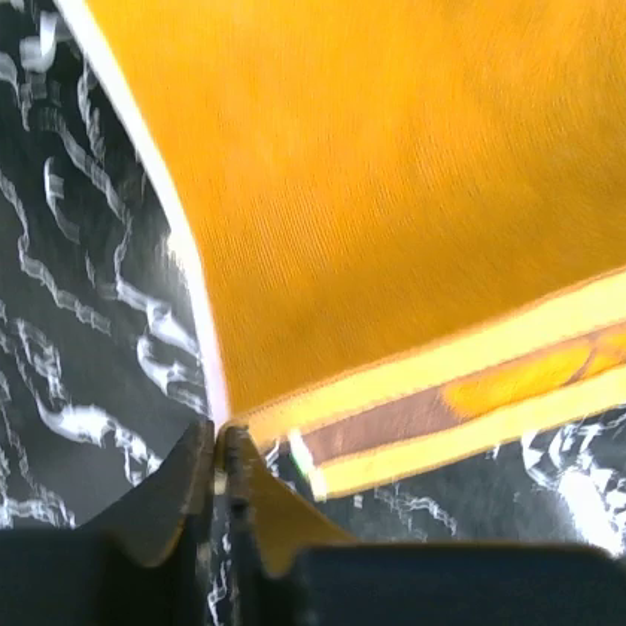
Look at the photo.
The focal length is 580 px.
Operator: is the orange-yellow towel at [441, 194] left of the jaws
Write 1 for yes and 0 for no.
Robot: 0
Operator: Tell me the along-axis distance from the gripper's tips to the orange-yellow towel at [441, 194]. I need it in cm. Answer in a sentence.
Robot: In the pointing direction, the distance still to close between the jaws and the orange-yellow towel at [441, 194] is 9.5 centimeters.
